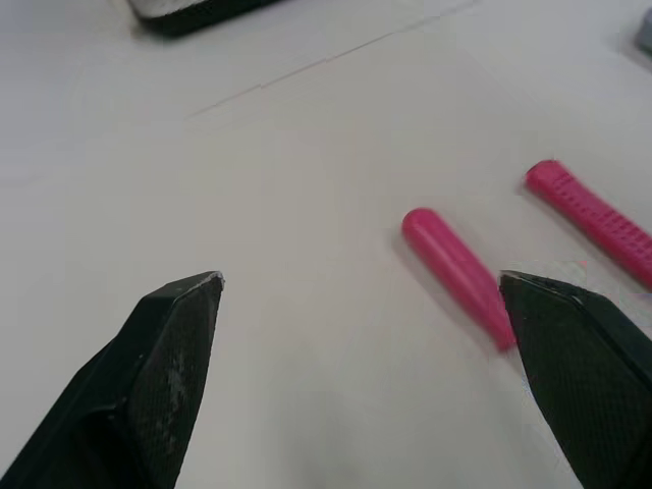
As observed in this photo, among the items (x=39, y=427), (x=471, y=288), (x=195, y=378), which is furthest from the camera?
(x=471, y=288)

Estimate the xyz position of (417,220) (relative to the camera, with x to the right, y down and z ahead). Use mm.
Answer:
(49, -14, 216)

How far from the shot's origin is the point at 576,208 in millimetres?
217

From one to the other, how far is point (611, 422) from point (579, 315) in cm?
1.7

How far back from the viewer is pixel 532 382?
0.086 m

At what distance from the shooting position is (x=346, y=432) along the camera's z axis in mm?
164

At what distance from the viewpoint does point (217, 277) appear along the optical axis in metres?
0.097

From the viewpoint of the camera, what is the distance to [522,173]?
24.6 centimetres

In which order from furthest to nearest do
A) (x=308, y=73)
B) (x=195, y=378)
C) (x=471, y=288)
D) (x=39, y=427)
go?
(x=308, y=73), (x=471, y=288), (x=195, y=378), (x=39, y=427)

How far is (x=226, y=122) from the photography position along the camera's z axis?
0.961ft

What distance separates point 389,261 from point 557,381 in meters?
0.146

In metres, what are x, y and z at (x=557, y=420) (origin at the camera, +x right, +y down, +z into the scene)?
(0.045, 0.033, 0.076)

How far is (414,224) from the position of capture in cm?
21.6

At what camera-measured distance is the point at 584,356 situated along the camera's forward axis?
69mm

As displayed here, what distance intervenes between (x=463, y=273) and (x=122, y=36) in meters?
0.352

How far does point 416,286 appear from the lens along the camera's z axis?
0.700 ft

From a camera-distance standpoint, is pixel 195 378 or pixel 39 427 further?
pixel 195 378

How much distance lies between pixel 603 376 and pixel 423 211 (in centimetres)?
16.2

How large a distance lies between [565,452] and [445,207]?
0.177 m

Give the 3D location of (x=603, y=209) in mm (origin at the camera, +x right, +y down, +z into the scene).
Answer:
(151, -20, 215)

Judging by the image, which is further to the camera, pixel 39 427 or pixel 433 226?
pixel 433 226

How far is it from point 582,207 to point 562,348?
0.175 metres

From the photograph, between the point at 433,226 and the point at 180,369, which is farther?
the point at 433,226
